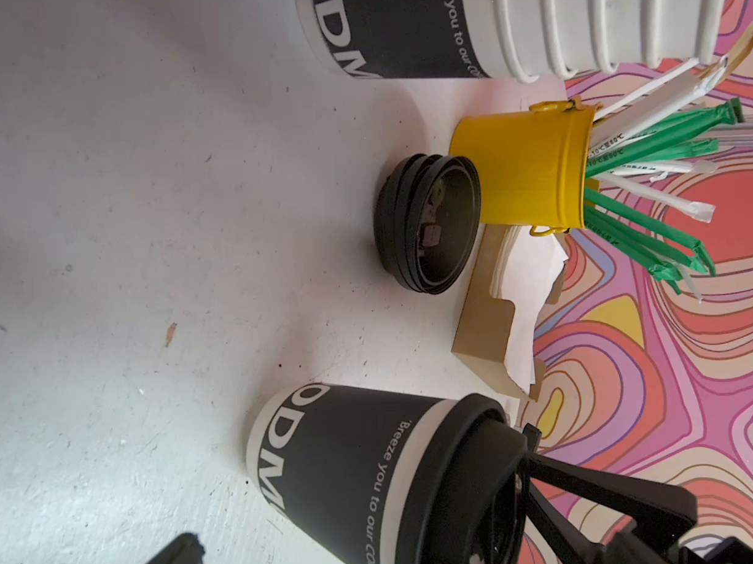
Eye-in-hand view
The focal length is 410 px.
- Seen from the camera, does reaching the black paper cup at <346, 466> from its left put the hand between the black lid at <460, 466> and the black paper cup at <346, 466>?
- No
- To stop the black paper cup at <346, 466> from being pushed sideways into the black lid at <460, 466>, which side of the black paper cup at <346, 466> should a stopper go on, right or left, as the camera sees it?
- Right
